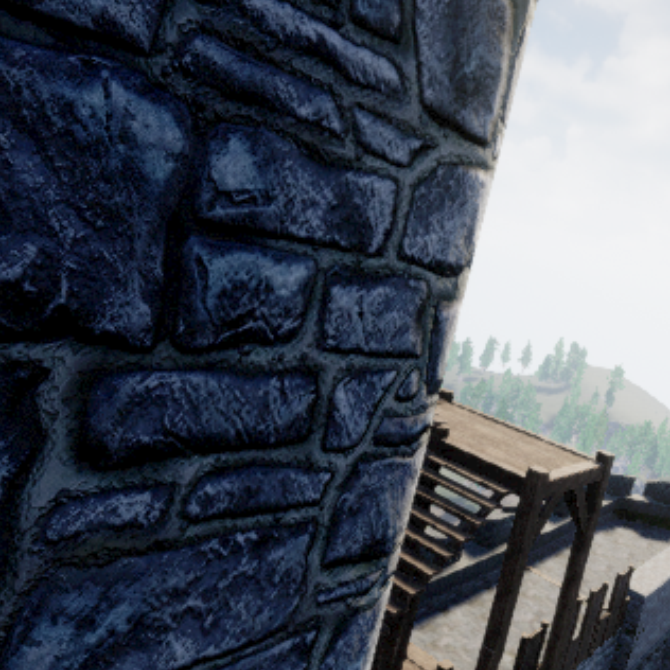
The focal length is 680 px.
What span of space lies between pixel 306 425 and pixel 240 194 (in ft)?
3.33

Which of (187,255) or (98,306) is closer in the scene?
(98,306)

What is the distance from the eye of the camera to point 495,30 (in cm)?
299

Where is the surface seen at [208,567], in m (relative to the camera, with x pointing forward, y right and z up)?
(2.66, -0.45, -0.85)

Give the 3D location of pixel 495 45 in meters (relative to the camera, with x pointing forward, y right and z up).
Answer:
(3.02, 0.76, 1.37)

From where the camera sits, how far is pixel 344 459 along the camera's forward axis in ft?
10.0

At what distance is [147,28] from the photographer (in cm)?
190

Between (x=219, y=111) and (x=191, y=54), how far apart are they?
188mm

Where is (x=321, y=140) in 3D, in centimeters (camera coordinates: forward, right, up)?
(245, -4, 72)

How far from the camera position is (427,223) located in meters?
3.03

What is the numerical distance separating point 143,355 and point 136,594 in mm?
853

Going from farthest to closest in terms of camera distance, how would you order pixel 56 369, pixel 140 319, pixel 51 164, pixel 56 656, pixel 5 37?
pixel 56 656, pixel 140 319, pixel 56 369, pixel 51 164, pixel 5 37

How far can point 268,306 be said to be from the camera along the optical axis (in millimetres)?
2500

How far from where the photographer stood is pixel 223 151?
218 centimetres

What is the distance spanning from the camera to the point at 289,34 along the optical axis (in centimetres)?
223

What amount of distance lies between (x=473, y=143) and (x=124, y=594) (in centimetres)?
233

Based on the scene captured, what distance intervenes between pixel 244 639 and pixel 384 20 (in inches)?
99.4

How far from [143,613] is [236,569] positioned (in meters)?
0.39

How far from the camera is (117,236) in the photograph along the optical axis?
202 centimetres

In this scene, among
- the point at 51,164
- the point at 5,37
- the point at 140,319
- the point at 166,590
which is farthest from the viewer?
the point at 166,590

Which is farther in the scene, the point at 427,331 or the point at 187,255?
the point at 427,331

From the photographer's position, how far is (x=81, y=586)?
90.2 inches

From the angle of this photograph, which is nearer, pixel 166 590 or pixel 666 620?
pixel 166 590
